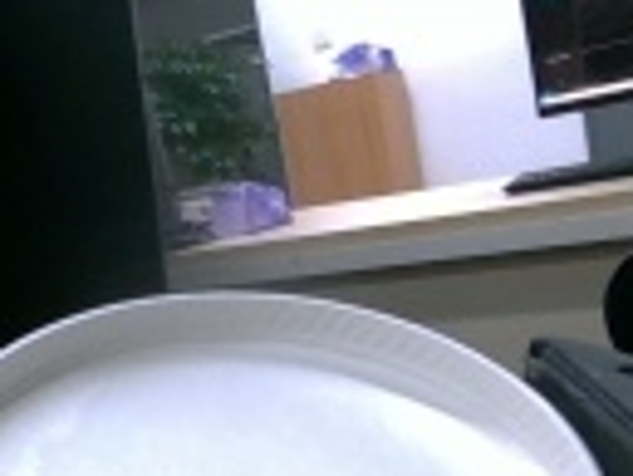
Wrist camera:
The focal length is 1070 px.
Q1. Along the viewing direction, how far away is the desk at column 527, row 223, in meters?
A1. 1.626

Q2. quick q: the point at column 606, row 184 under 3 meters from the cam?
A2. yes

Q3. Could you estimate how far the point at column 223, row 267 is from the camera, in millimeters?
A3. 1878

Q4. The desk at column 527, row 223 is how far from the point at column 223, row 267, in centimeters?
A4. 53.3

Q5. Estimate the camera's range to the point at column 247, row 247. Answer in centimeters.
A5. 185.6

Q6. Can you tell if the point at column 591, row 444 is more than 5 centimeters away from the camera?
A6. yes

